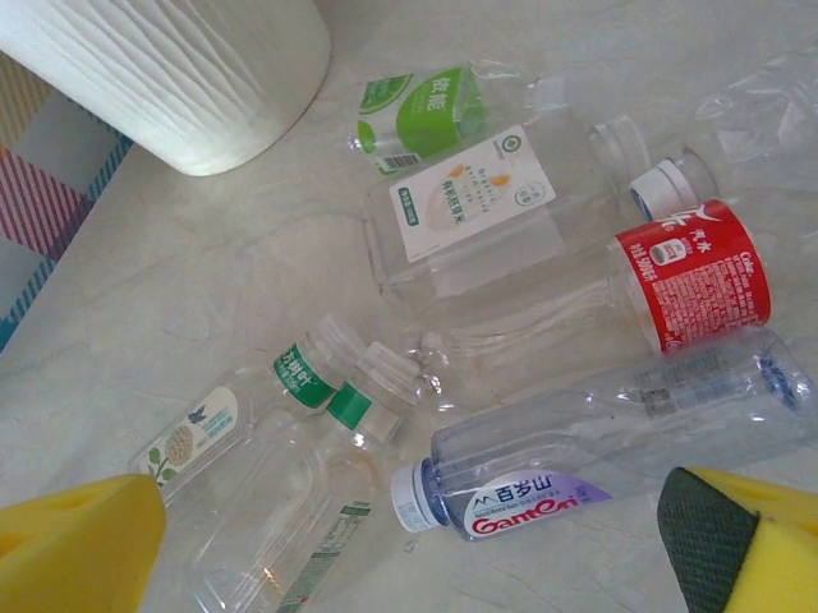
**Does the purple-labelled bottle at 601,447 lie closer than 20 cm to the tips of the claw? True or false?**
True

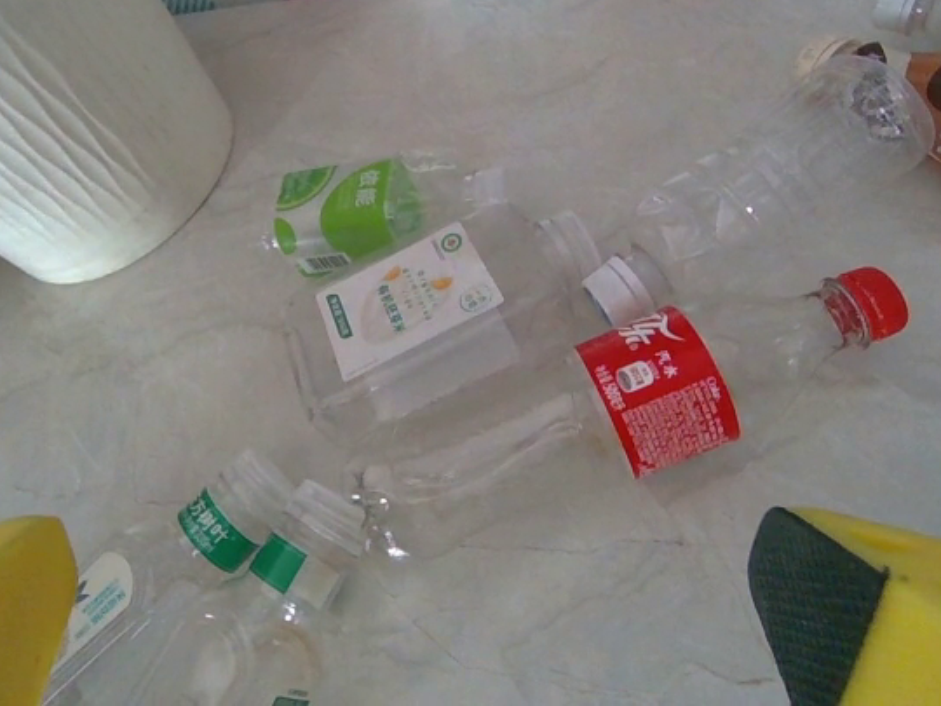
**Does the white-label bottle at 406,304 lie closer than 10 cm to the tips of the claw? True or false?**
False

